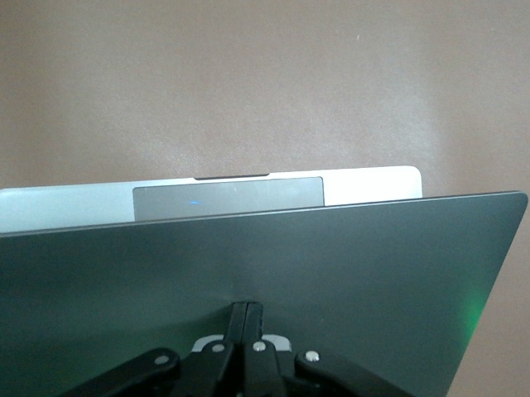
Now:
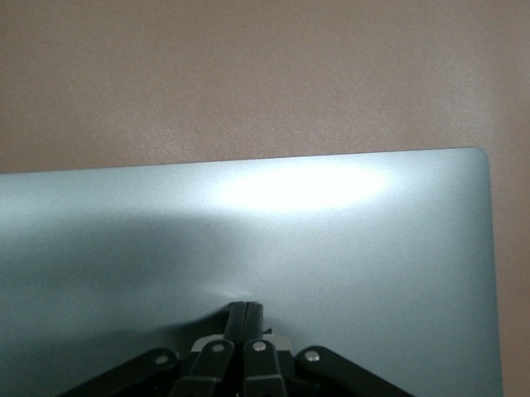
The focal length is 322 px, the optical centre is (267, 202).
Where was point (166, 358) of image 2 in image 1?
on the gripper
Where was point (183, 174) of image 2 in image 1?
[192, 185]
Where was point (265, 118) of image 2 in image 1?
[252, 144]
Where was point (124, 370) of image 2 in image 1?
on the gripper
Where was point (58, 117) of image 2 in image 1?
[105, 145]
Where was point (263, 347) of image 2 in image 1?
on the gripper
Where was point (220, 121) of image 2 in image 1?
[219, 147]
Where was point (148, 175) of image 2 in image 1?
[168, 186]
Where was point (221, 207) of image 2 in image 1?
[219, 209]
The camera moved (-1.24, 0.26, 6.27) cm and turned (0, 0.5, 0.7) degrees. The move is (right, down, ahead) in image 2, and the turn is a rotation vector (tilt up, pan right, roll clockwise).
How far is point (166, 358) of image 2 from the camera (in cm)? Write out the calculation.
Same point in image 1: it moves with the camera, so can't triangulate
Depth ~ 11.0 cm
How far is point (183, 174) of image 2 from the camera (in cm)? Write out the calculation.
Same point in image 1: (192, 185)
Lens distortion: small
With the camera's turn undone = (192, 185) rotated by (0, -0.5, -0.7) degrees = (189, 186)
Parallax in y = 186 - 174 = 12 px
Pixels from centre = 186 - 202 = -16 px
Depth = (focal length * move down - pixels from centre * move ahead) / parallax = (322 * 0.26 - (-16) * 6.27) / 12 = (83.72 - (-100.32)) / 12 = 184.04 / 12 = 15.3 cm
